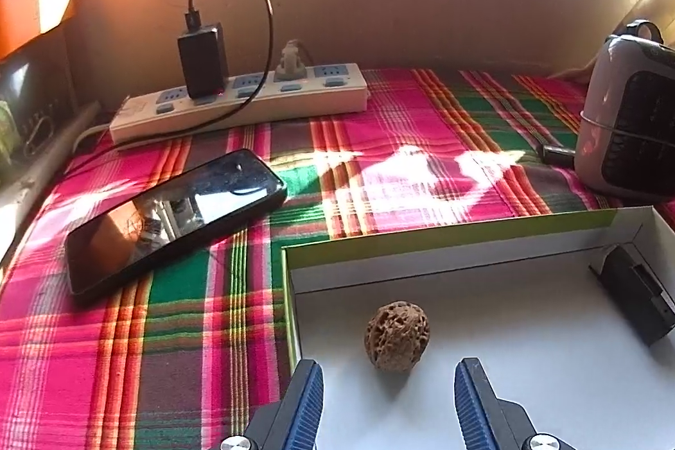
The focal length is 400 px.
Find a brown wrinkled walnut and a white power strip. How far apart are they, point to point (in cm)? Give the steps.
Brown wrinkled walnut: at (397, 335), depth ≈ 16.2 cm
White power strip: at (302, 102), depth ≈ 33.0 cm
Offset in the image plane ≈ 19.6 cm
Depth offset = 33.0 − 16.2 = 16.8 cm
Distance = √(offset in the image plane² + depth offset²) = √(19.6² + 16.8²) = 25.8 cm
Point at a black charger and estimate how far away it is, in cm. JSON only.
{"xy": [203, 61], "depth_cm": 29.6}
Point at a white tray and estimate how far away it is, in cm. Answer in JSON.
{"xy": [586, 378], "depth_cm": 18.0}
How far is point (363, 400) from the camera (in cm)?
16.9
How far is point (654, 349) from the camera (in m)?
0.19
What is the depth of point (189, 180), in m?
0.26
